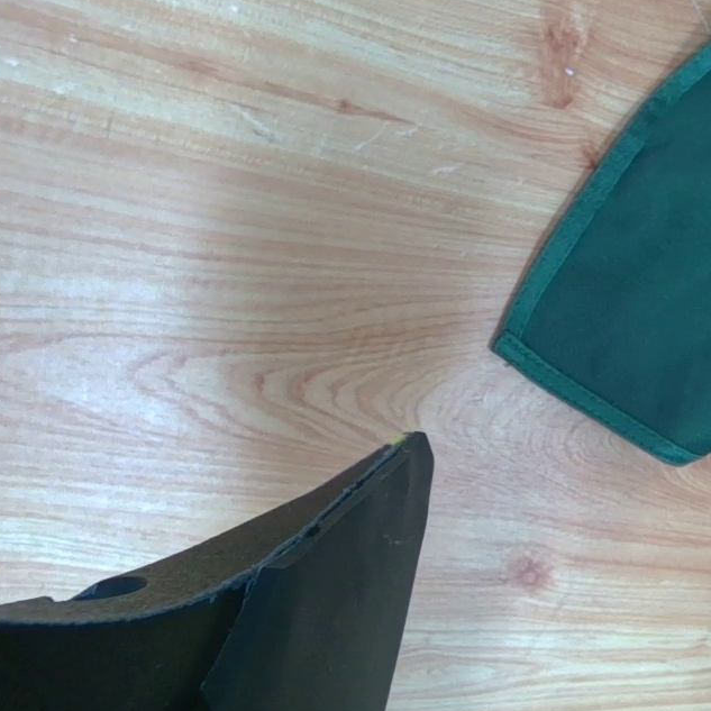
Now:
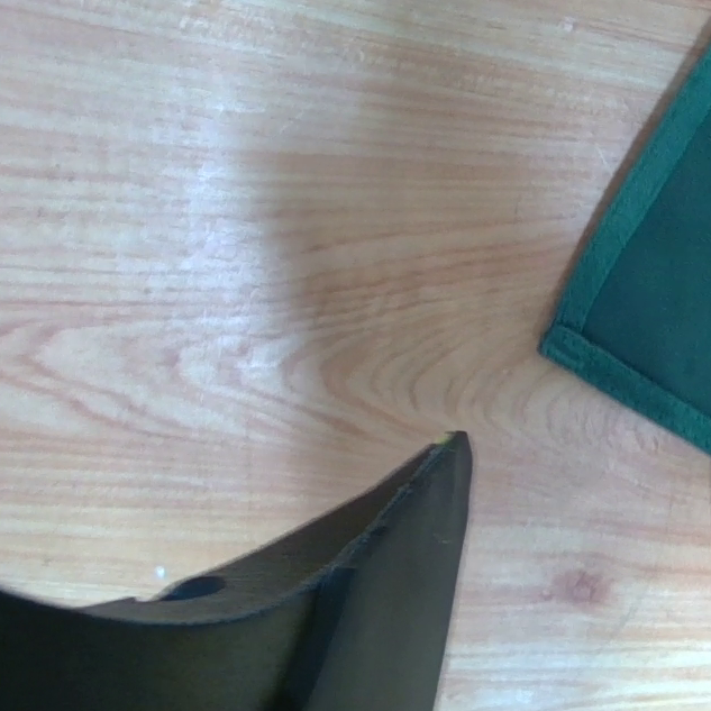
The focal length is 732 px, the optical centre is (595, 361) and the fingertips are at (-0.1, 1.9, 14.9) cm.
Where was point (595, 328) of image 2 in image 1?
[532, 341]
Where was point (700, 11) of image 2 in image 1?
[575, 170]
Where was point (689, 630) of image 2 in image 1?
[610, 615]
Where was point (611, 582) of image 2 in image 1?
[550, 569]
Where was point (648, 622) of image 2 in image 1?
[579, 606]
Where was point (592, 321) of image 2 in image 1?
[529, 335]
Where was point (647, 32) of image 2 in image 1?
[538, 179]
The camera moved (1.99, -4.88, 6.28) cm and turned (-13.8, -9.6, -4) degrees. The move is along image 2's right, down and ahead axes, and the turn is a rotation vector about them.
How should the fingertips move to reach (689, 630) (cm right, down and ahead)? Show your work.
Same point in image 1: (610, 615)
Lens distortion: small
Without the rotation = (610, 615) rotated by (13.8, 9.6, 4) degrees = (720, 436)
Parallax in y = 436 - 630 = -194 px
Pixels from centre = 436 - 361 = 75 px
Depth = (focal length * move down - pixels from centre * move ahead) / parallax = (732 * (-4.88) - 75 * 6.28) / (-194) = (-3572.16 - 471) / (-194) = -4043.16 / (-194) = 20.8 cm
Right of the camera = (x - centre x) * depth / focal length = (689 - 595) * 20.8 / 732 = 2.7 cm
Down from the camera = (y - centre y) * depth / focal length = (630 - 361) * 20.8 / 732 = 7.6 cm
Offset = (right, down, depth) - fingertips = (2.7, 7.6, 20.8) - (-0.1, 1.9, 14.9) = (2.8, 5.7, 5.9) cm
Between the fingers? no
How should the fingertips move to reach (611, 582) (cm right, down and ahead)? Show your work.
Same point in image 1: (550, 569)
Lens distortion: small
Without the rotation = (550, 569) rotated by (13.8, 9.6, 4) degrees = (665, 388)
Parallax in y = 388 - 582 = -194 px
Pixels from centre = 388 - 361 = 27 px
Depth = (focal length * move down - pixels from centre * move ahead) / parallax = (732 * (-4.88) - 27 * 6.28) / (-194) = (-3572.16 - 169.56) / (-194) = -3741.72 / (-194) = 19.3 cm
Right of the camera = (x - centre x) * depth / focal length = (611 - 595) * 19.3 / 732 = 0.4 cm
Down from the camera = (y - centre y) * depth / focal length = (582 - 361) * 19.3 / 732 = 5.8 cm
Offset = (right, down, depth) - fingertips = (0.4, 5.8, 19.3) - (-0.1, 1.9, 14.9) = (0.5, 3.9, 4.4) cm
Between the fingers? no
